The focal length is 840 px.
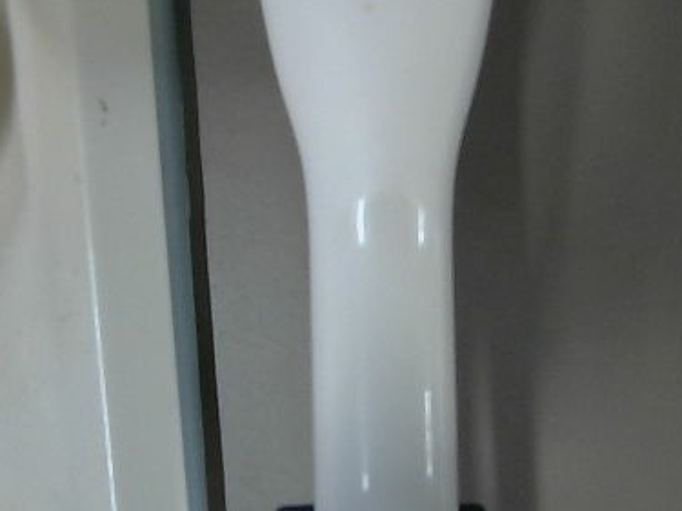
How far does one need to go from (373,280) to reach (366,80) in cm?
2.9

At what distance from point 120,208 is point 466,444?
0.315ft

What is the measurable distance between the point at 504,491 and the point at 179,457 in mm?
77

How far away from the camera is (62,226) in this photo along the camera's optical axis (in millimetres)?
188

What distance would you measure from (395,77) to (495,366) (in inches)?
3.68

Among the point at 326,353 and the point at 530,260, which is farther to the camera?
the point at 530,260

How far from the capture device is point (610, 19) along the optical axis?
18.2cm

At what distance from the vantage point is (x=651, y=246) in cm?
19.0

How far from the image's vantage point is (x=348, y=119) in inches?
4.87

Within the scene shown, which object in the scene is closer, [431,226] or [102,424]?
[431,226]

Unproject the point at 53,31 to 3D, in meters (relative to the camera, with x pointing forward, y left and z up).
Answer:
(0.182, 0.063, 0.049)

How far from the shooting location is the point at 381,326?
0.413 ft

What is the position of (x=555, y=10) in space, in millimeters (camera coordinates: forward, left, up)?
(182, -46, 53)

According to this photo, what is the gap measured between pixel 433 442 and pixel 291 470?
3.15 inches

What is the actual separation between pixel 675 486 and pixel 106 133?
15.3 centimetres

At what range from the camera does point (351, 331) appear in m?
0.127

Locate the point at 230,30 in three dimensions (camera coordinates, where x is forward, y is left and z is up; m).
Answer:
(0.185, 0.024, 0.050)

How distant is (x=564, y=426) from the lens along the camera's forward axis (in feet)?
0.646

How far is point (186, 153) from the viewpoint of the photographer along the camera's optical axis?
0.624 ft

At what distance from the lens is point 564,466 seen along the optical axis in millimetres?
198

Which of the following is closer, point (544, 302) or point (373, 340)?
point (373, 340)
